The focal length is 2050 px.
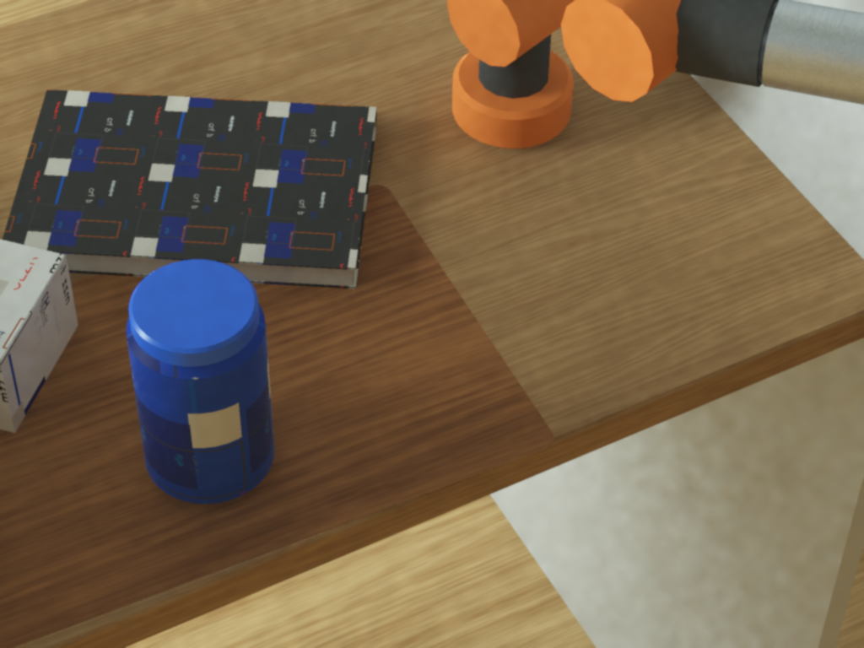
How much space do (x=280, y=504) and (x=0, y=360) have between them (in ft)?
0.62

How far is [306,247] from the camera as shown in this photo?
1365 millimetres

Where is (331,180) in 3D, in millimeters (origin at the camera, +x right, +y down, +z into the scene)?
(-69, -98, 1409)

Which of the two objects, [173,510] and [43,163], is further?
[43,163]

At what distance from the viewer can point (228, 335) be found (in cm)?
114.7

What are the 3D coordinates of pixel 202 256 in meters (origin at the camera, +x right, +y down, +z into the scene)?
(-0.152, -0.044, 1.358)

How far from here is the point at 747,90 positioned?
4.762 ft

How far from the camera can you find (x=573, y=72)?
1519 millimetres

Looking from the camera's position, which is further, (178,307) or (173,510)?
(173,510)

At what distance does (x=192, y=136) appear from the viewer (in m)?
1.44

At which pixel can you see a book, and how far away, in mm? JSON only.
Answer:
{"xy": [197, 186], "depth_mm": 1404}

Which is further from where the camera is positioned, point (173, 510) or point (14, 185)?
point (14, 185)

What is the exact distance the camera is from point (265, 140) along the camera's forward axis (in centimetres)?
143.6

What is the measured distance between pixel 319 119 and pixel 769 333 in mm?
354

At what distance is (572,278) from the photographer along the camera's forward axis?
137.6 centimetres

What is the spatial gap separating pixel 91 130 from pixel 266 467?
328mm

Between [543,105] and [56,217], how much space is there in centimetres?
34.7

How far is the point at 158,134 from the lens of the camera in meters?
1.44
